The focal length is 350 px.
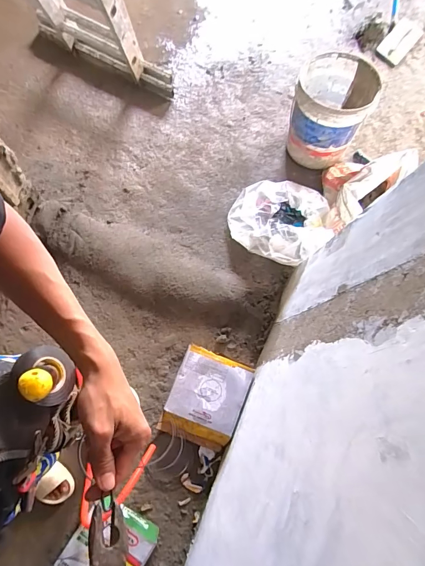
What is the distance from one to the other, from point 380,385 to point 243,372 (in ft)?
2.420

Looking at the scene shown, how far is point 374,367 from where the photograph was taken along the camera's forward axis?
22.46 inches

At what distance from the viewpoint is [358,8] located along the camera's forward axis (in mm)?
1685

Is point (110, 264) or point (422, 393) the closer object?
point (422, 393)

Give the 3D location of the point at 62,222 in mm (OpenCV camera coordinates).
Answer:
(-574, -230, 1346)

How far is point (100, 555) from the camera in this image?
30.1cm

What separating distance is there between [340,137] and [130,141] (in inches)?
33.40

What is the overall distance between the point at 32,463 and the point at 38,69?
1.729 metres

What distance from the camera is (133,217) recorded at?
4.719 feet

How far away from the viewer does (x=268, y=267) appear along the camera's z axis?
1433 millimetres

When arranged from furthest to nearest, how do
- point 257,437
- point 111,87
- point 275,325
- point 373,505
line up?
1. point 111,87
2. point 275,325
3. point 257,437
4. point 373,505

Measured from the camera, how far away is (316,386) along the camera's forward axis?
729mm

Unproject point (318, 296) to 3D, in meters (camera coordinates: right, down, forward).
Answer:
(0.289, 0.039, 0.970)

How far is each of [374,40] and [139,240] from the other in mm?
1392

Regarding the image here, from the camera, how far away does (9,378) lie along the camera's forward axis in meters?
0.379

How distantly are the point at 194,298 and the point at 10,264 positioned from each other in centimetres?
99.5

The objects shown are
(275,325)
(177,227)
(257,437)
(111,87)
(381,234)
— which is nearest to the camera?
(381,234)

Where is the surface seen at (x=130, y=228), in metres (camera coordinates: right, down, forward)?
(-0.329, -0.217, 1.408)

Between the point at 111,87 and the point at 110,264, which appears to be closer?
the point at 110,264

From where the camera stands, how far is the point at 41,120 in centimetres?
153.6

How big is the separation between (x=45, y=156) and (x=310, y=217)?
3.604 feet

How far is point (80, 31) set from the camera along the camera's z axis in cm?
147.2
